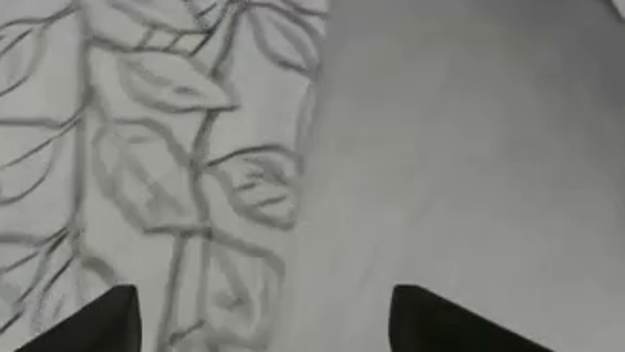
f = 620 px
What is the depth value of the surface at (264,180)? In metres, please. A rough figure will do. About 0.22 metres
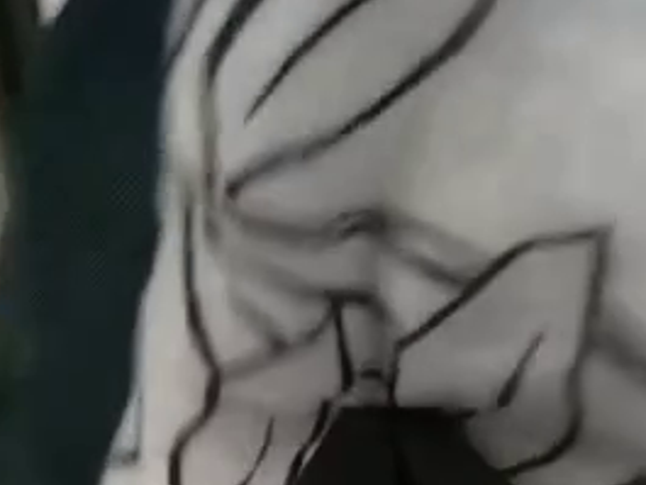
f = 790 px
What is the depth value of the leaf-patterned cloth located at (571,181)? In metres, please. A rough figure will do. About 0.09 metres
